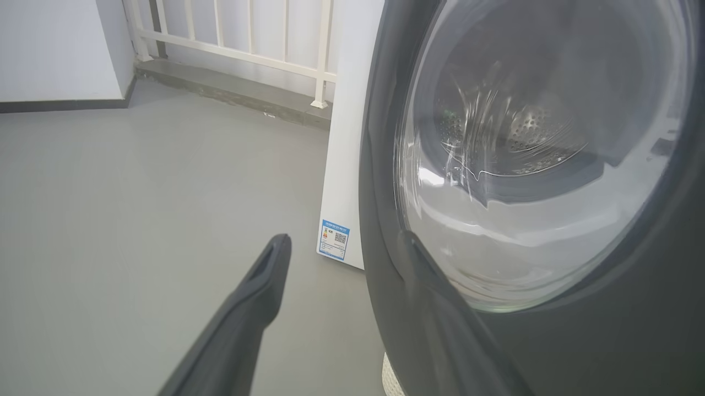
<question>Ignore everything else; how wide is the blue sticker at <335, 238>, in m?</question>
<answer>approx. 0.063m</answer>
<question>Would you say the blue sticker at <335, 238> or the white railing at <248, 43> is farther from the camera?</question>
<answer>the white railing</answer>
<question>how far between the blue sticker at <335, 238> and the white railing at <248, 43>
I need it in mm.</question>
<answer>approx. 1108mm</answer>
